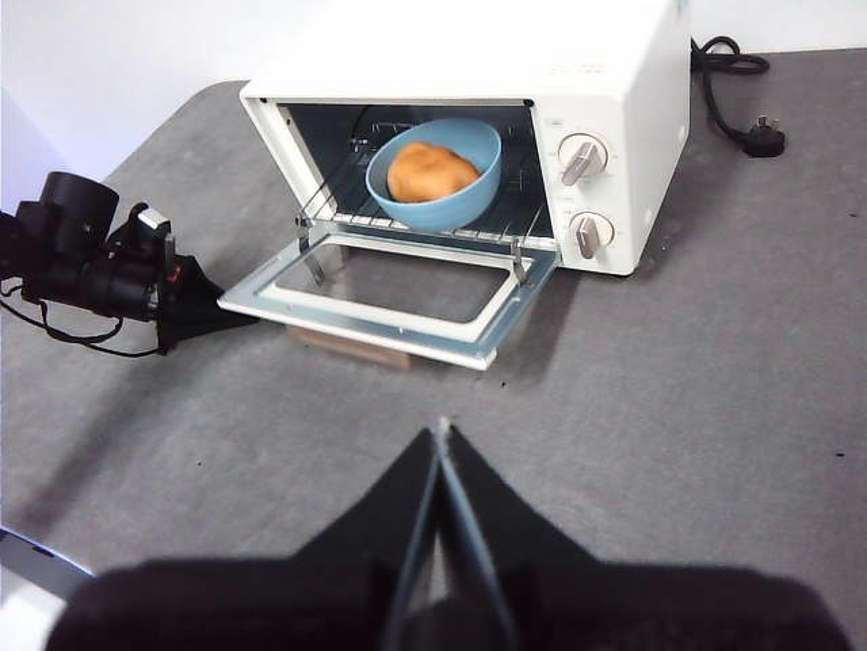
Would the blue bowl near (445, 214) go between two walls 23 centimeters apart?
yes

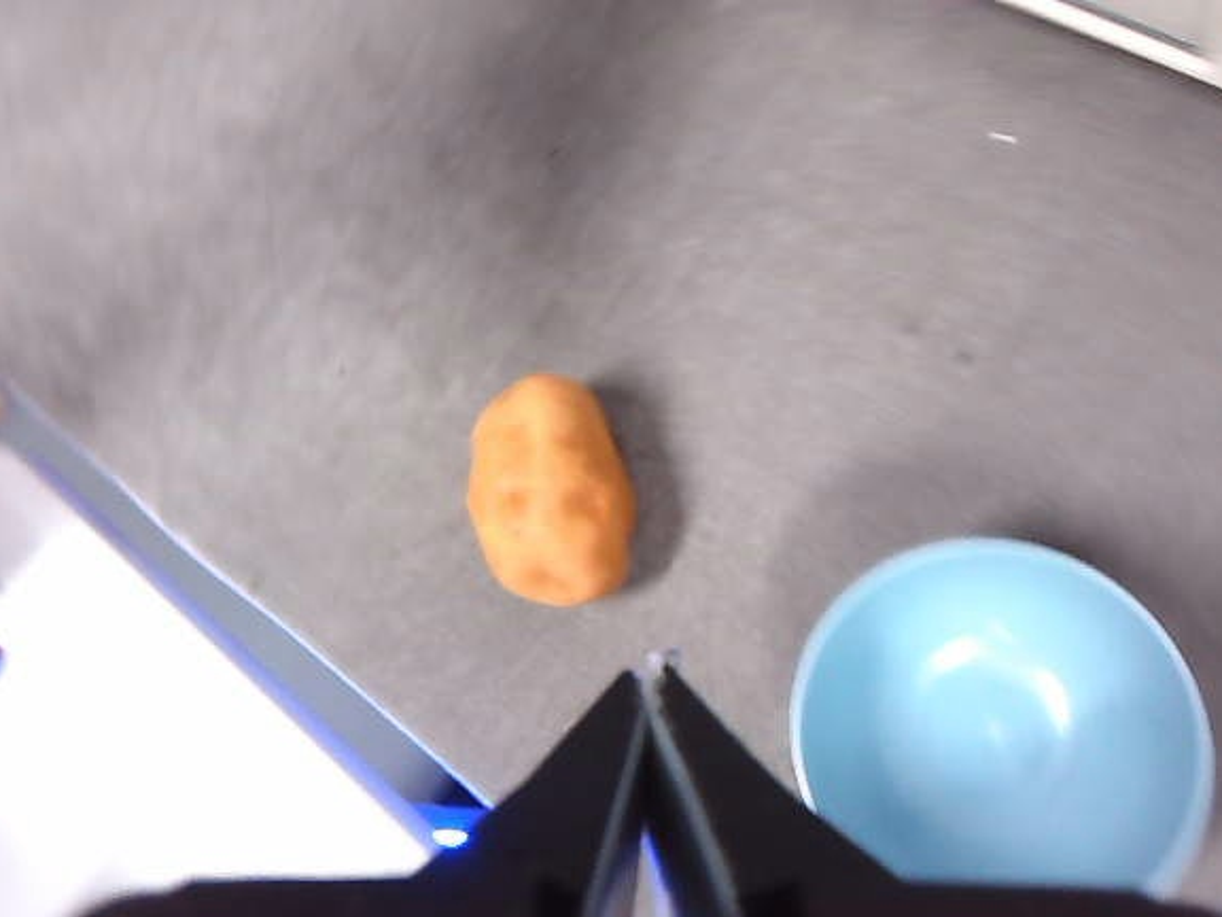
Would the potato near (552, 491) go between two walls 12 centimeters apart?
yes

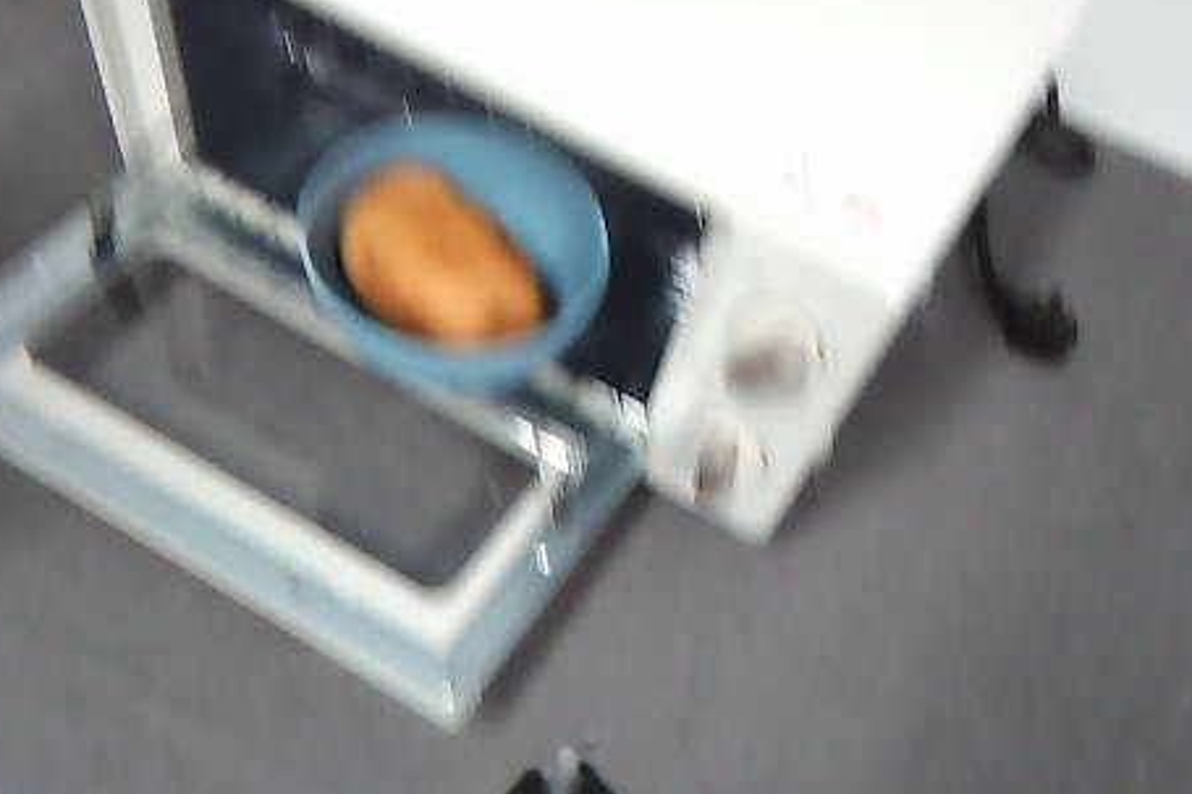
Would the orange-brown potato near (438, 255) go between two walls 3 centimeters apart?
no

